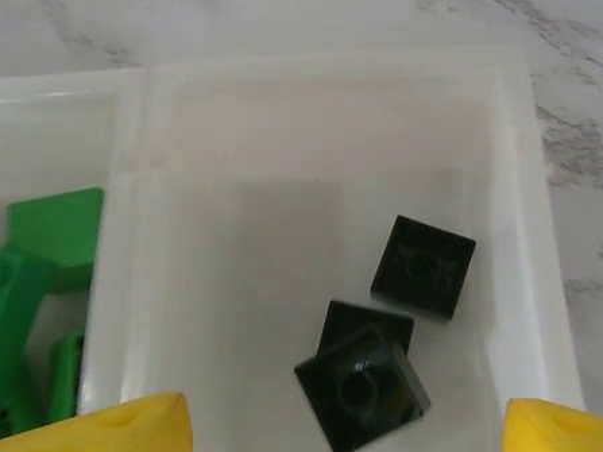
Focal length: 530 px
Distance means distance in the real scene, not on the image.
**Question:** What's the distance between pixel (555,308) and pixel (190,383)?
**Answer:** 11.7 centimeters

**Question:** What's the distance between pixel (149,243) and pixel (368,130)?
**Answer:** 8.7 centimeters

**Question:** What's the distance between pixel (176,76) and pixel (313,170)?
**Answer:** 7.6 centimeters

